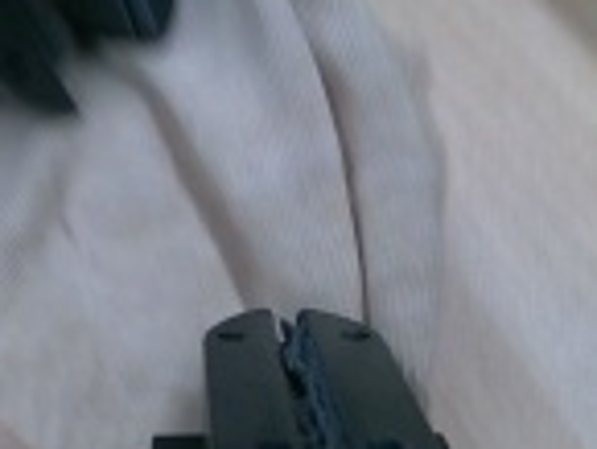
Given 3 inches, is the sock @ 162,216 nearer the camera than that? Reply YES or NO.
NO
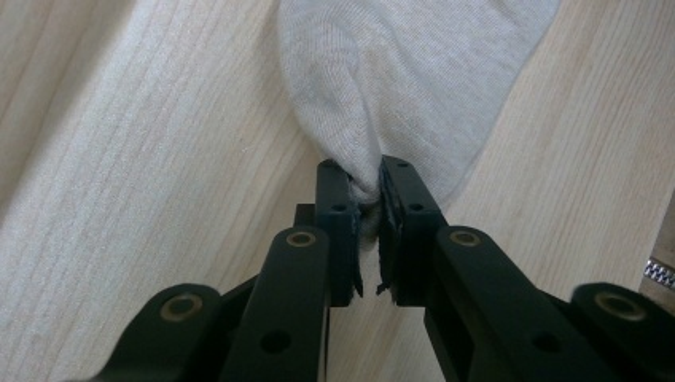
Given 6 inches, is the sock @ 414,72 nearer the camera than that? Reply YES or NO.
YES
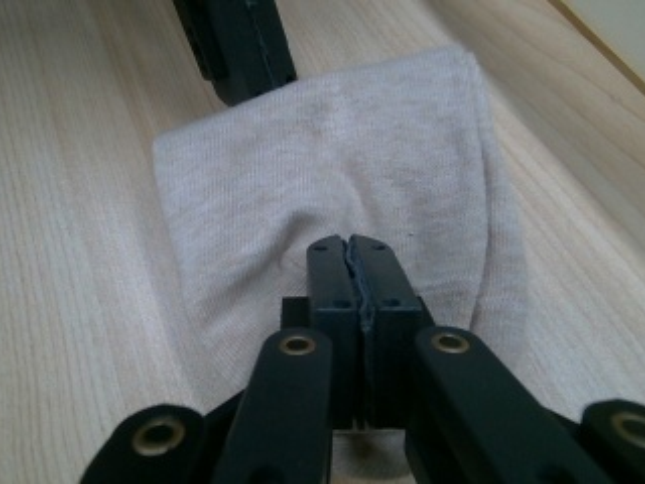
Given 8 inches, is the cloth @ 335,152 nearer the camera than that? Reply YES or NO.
YES
